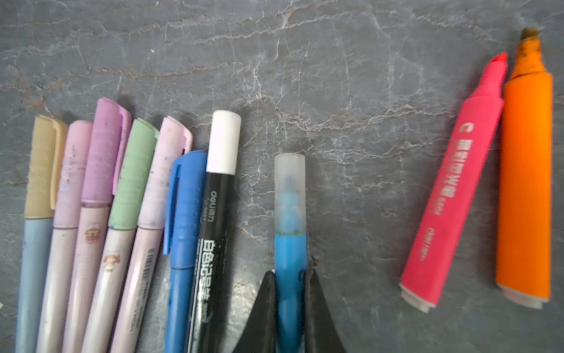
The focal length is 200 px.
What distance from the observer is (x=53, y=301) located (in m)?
0.109

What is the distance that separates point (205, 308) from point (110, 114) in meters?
0.114

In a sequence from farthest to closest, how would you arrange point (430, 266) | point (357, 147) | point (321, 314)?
point (357, 147) > point (430, 266) > point (321, 314)

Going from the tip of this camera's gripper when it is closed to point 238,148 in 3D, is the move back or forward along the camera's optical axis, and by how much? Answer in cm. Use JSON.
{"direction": "forward", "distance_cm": 2.3}

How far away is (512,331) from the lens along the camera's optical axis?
3.72 inches

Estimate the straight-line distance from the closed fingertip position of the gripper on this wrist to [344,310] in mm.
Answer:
35

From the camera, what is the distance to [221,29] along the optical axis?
0.126 m

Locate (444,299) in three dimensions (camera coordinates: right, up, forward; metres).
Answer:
(0.077, -0.061, 0.099)

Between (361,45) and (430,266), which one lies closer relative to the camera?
(430,266)

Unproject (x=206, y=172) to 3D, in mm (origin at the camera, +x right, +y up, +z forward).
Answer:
(-44, -2, 106)

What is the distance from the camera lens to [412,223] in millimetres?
104

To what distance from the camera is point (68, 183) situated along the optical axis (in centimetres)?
11.3

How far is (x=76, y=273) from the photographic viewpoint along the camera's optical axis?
10.9cm

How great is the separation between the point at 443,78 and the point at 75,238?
0.729 ft

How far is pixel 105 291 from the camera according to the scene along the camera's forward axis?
10.7 centimetres

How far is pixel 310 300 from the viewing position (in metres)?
0.071

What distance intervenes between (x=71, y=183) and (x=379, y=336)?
7.21 inches

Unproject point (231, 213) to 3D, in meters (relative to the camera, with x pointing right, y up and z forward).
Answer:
(-0.033, -0.024, 0.114)

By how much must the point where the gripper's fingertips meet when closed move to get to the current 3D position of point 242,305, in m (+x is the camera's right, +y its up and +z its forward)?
(-0.024, -0.019, 0.014)

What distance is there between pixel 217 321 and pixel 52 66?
190 mm

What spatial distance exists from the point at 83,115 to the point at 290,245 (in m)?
0.155

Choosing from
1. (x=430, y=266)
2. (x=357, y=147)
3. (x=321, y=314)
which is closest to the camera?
(x=321, y=314)

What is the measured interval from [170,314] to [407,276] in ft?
0.386

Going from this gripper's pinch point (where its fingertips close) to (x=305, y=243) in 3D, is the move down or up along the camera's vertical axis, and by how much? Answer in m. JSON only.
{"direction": "up", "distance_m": 0.019}

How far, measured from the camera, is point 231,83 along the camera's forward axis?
0.121 meters

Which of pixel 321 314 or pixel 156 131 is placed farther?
pixel 156 131
